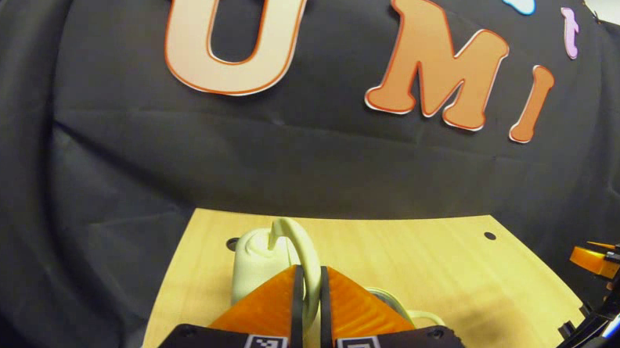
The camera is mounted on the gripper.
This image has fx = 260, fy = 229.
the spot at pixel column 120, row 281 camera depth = 607 millimetres
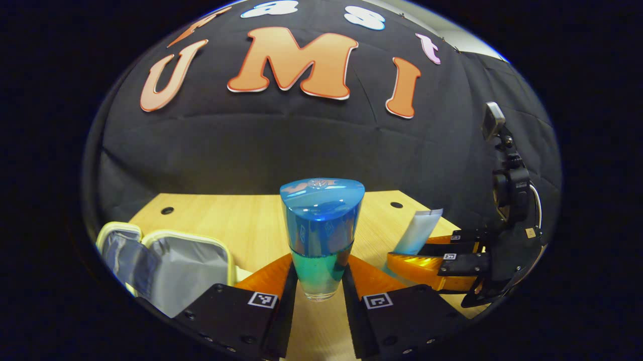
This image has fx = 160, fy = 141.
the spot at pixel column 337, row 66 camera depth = 373 millimetres
